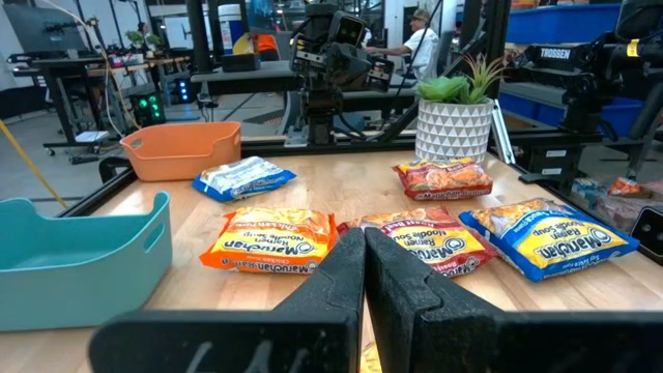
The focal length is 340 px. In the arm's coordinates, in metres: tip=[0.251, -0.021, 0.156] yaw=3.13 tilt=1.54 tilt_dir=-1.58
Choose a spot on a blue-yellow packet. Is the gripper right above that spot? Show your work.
Blue-yellow packet: at (551, 241)
Spot straight below the gripper: below the picture
Offset right in the picture ~ 0.209 m
Offset up in the picture ~ 0.205 m
Picture right, in the arm's axes = (cos(yaw), sin(yaw)) = (cos(3.13), sin(3.13)) = (-1.000, 0.012)
Picture up, in the arm's axes = (-sin(yaw), cos(yaw)) = (-0.012, -1.000)
Move = offset right * picture right + offset up * picture up = 0.209 * (-1.000, 0.012) + 0.205 * (-0.012, -1.000) = (-0.211, -0.202) m
Goal = tip + move = (0.251, -0.021) + (-0.211, -0.202) = (0.040, -0.223) m
Length of the move = sqrt((-0.211)**2 + (-0.202)**2) = 0.292 m
Lined up (within 0.02 m)? 0.292 >= 0.02, so no
